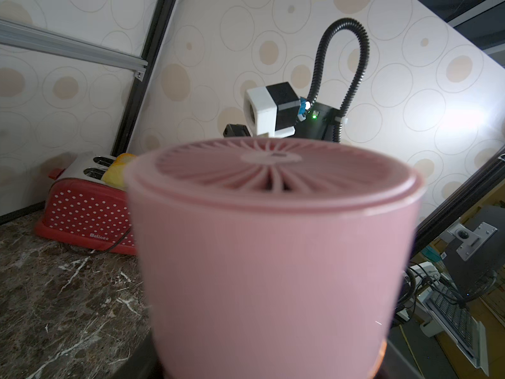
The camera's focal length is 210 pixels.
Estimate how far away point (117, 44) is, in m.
0.573
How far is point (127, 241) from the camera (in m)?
0.610
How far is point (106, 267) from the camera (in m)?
0.580
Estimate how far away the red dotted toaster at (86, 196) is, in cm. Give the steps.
Actual size ≈ 24.3 cm
Endpoints: (84, 247), (88, 152)
Apparent size = √((88 - 84)² + (247 - 152)²) = 95 px
Distance = focal length × actual size / apparent size = 210 × 24.3 / 95 = 53.7 cm
